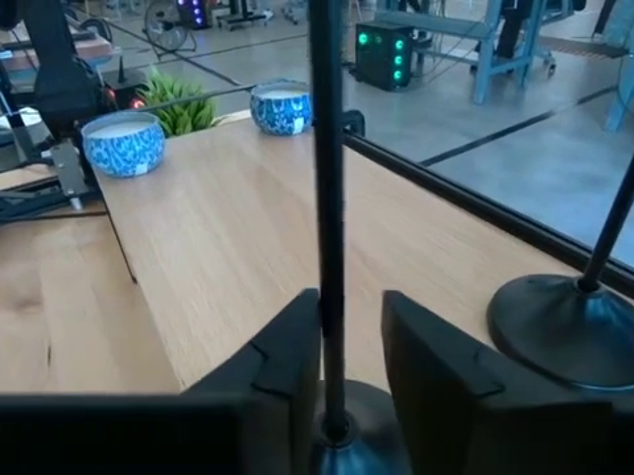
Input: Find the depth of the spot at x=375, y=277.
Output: 23.3 centimetres
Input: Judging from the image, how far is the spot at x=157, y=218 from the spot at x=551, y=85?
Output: 406.3 centimetres
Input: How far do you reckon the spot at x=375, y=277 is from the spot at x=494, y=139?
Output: 282.9 centimetres
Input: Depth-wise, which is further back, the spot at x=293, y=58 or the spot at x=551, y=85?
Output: the spot at x=293, y=58
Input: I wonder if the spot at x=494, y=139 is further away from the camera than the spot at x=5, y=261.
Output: yes
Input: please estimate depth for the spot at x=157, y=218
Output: 29.5 centimetres
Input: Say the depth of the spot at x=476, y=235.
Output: 26.1 centimetres
